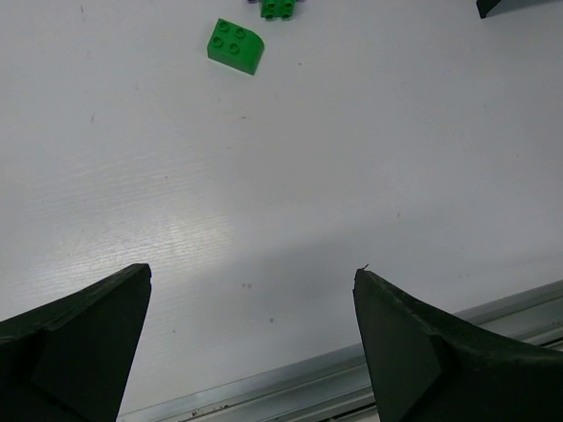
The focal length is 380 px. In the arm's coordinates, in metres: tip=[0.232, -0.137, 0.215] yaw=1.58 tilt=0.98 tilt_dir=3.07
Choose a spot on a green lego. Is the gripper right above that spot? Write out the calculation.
Green lego: at (236, 47)
Spot straight below the gripper: (234, 271)
Offset right in the image ~ -0.002 m
Offset up in the image ~ 0.205 m
Image right, in the arm's axes = (cos(yaw), sin(yaw)) = (cos(1.58), sin(1.58)) = (-0.009, 1.000)
Image up, in the arm's axes = (-sin(yaw), cos(yaw)) = (-1.000, -0.009)
Move = offset right * image right + offset up * image up = -0.002 * (-0.009, 1.000) + 0.205 * (-1.000, -0.009) = (-0.205, -0.004) m
New position = tip + move = (0.232, -0.137) + (-0.205, -0.004) = (0.027, -0.141) m
Length of the move = sqrt((-0.205)**2 + (-0.004)**2) = 0.205 m
Lined up (within 0.02 m)? 0.205 >= 0.02, so no
